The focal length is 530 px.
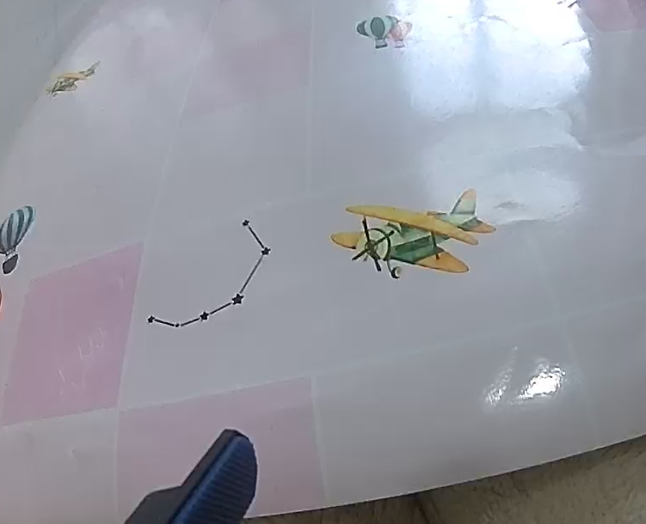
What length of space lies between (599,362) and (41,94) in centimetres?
52.1

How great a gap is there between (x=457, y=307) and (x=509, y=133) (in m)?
0.103

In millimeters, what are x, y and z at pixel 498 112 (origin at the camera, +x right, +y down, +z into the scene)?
(87, -79, 256)

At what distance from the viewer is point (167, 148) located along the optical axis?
0.320m

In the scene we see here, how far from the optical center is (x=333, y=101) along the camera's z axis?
29.8cm

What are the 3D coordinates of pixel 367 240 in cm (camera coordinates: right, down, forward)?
(1.9, -0.9, 22.7)

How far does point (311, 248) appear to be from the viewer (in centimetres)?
23.3

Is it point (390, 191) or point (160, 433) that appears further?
point (390, 191)

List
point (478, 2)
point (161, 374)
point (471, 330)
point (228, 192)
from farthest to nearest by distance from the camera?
point (478, 2) → point (228, 192) → point (161, 374) → point (471, 330)

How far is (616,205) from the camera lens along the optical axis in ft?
0.656

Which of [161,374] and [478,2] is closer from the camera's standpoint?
[161,374]

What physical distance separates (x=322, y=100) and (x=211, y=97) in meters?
0.087

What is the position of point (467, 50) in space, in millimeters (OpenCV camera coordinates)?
(82, -131, 298)

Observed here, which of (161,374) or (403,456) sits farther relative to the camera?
(161,374)

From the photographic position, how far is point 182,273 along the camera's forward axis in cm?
24.8

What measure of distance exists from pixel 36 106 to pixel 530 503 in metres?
0.508

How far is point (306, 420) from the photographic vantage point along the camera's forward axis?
0.605 feet

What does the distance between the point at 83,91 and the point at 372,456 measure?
404 mm

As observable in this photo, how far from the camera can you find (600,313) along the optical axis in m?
0.173

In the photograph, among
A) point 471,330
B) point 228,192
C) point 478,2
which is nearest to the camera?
point 471,330

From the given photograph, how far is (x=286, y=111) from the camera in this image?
306 mm

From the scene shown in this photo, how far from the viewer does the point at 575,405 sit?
0.518 ft

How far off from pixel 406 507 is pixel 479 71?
23.4 centimetres
